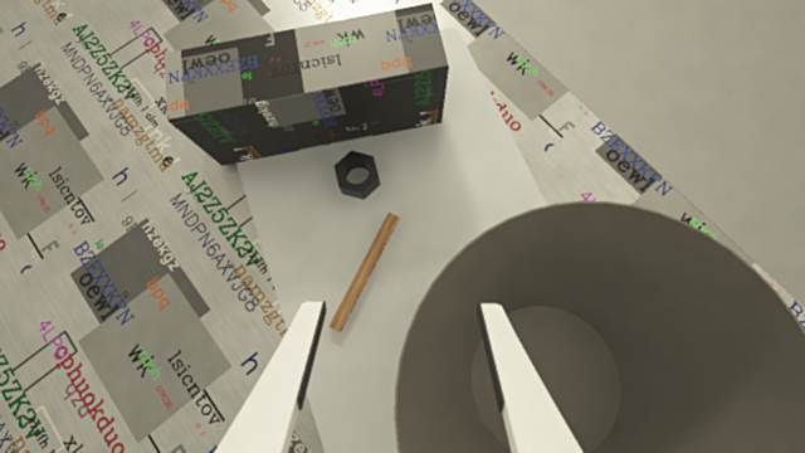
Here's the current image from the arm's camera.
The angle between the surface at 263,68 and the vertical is 90 deg.
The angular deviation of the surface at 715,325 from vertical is 24 deg.
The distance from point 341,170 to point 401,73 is 0.09 m.
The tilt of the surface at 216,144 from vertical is 0 deg.
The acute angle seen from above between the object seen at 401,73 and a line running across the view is 11 deg.
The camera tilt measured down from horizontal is 76 deg.
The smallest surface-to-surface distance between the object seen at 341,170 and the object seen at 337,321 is 0.02 m.
